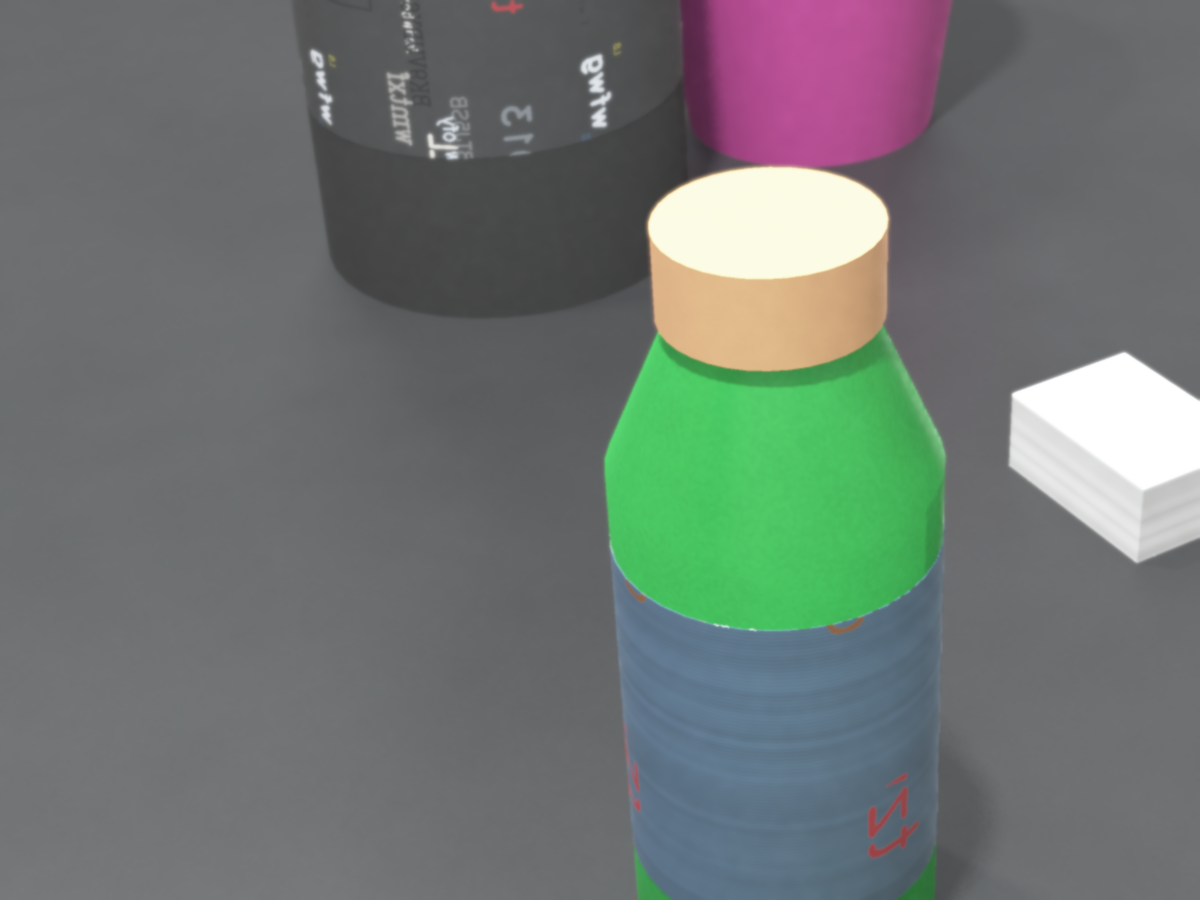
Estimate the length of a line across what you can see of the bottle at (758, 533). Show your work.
Physical size ~ 4.4 cm
Edge pixels: (610, 533), (943, 533)
Size in pixels = 943 - 610 = 333 px
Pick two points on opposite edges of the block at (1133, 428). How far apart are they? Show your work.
Physical size ~ 3.2 cm
Edge pixels: (1071, 511), (1168, 383)
Size in pixels = sqrt((1168 - 1071)**2 + (511 - 383)**2) = 161 px
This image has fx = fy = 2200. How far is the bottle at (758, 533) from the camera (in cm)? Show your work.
Depth = focal length * physical size / size in pixels = 2200 * 4.4 / 333 = 29.1 cm
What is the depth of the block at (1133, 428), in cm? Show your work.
Depth = focal length * physical size / size in pixels = 2200 * 3.2 / 161 = 43.7 cm
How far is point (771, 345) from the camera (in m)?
0.27
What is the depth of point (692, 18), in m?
0.54
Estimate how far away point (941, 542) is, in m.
0.30
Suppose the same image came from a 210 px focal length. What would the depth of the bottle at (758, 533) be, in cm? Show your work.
Depth = focal length * physical size / size in pixels = 210 * 4.4 / 333 = 2.8 cm
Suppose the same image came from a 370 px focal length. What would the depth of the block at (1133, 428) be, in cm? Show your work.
Depth = focal length * physical size / size in pixels = 370 * 3.2 / 161 = 7.4 cm
